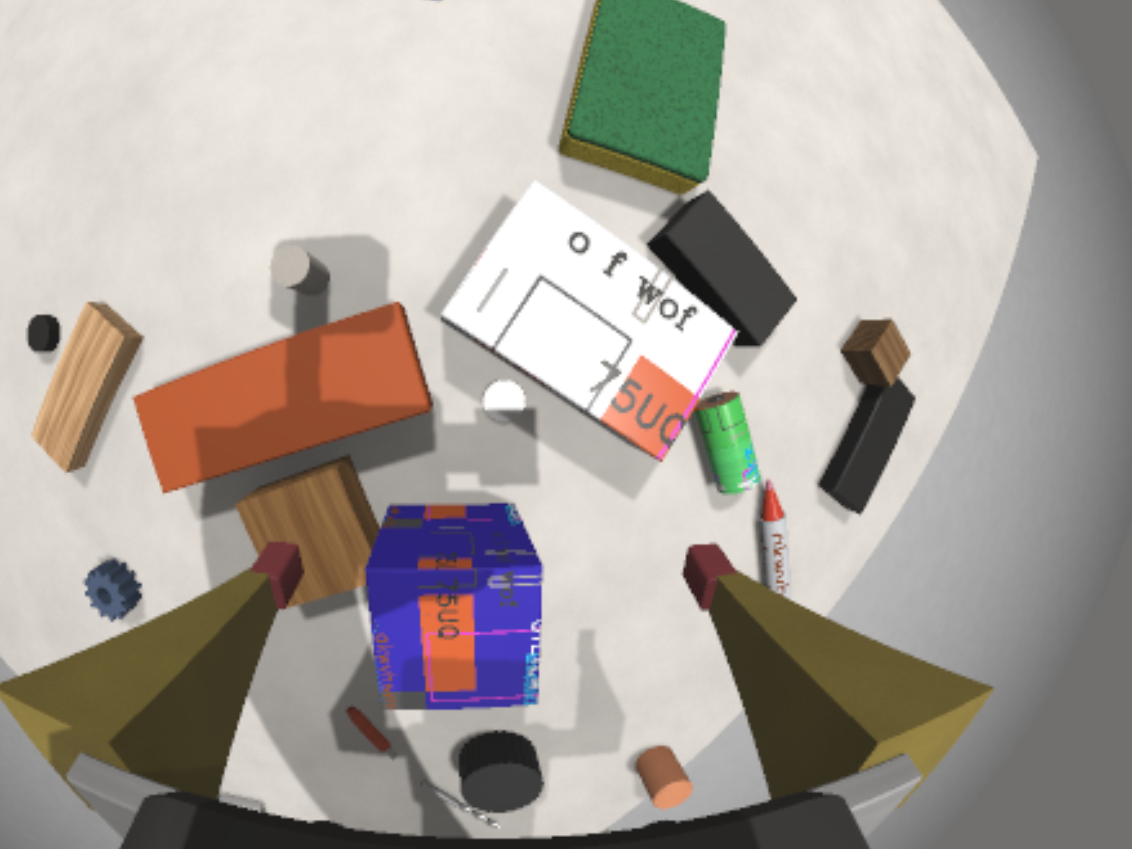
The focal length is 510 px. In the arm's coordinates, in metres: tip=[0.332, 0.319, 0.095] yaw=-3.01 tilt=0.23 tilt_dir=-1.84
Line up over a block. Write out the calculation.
Block: at (315, 525)
Going straight down, the gripper lands at: (469, 457)
Offset right in the image ≈ -0.072 m
Offset up in the image ≈ -0.026 m
Image right, in the arm's axes = (cos(yaw), sin(yaw)) = (cos(-3.01), sin(-3.01)) = (-0.991, -0.131)
Image up, in the arm's axes = (-sin(yaw), cos(yaw)) = (0.131, -0.991)
Move = offset right · image right + offset up · image up = -0.072 · (-0.991, -0.131) + (-0.026) · (0.131, -0.991) = (0.068, 0.035) m
Target = tip + move = (0.332, 0.319) + (0.068, 0.035) = (0.400, 0.354) m
Length of the move = √(0.068² + 0.035²) = 0.076 m
Lined up already (within 0.02 m)? 0.076 ≥ 0.02, so no
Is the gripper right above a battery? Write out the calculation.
Battery: at (728, 442)
Going straight down, the gripper lands at: (469, 457)
Offset right in the image ≈ 0.131 m
Offset up in the image ≈ 0.009 m
Image right, in the arm's axes = (cos(yaw), sin(yaw)) = (cos(-3.01), sin(-3.01)) = (-0.991, -0.131)
Image up, in the arm's axes = (-sin(yaw), cos(yaw)) = (0.131, -0.991)
Move = offset right · image right + offset up · image up = 0.131 · (-0.991, -0.131) + 0.009 · (0.131, -0.991) = (-0.129, -0.026) m
Target = tip + move = (0.332, 0.319) + (-0.129, -0.026) = (0.203, 0.293) m
Length of the move = √((-0.129)² + (-0.026)²) = 0.132 m
Lined up (within 0.02 m)? 0.132 ≥ 0.02, so no
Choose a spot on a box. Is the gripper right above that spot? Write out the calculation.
Box: at (455, 607)
Going straight down, the gripper lands at: (469, 457)
Offset right in the image ≈ -0.008 m
Offset up in the image ≈ -0.040 m
Image right, in the arm's axes = (cos(yaw), sin(yaw)) = (cos(-3.01), sin(-3.01)) = (-0.991, -0.131)
Image up, in the arm's axes = (-sin(yaw), cos(yaw)) = (0.131, -0.991)
Move = offset right · image right + offset up · image up = -0.008 · (-0.991, -0.131) + (-0.040) · (0.131, -0.991) = (0.003, 0.041) m
Target = tip + move = (0.332, 0.319) + (0.003, 0.041) = (0.335, 0.360) m
Length of the move = √(0.003² + 0.041²) = 0.041 m
Lined up (within 0.02 m)? 0.041 ≥ 0.02, so no
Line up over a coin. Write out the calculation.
Coin: at (504, 401)
Going straight down, the gripper lands at: (469, 457)
Offset right in the image ≈ 0.017 m
Offset up in the image ≈ 0.028 m
Image right, in the arm's axes = (cos(yaw), sin(yaw)) = (cos(-3.01), sin(-3.01)) = (-0.991, -0.131)
Image up, in the arm's axes = (-sin(yaw), cos(yaw)) = (0.131, -0.991)
Move = offset right · image right + offset up · image up = 0.017 · (-0.991, -0.131) + 0.028 · (0.131, -0.991) = (-0.013, -0.030) m
Target = tip + move = (0.332, 0.319) + (-0.013, -0.030) = (0.319, 0.289) m
Length of the move = √((-0.013)² + (-0.030)²) = 0.033 m
Lined up already (within 0.02 m)? 0.033 ≥ 0.02, so no
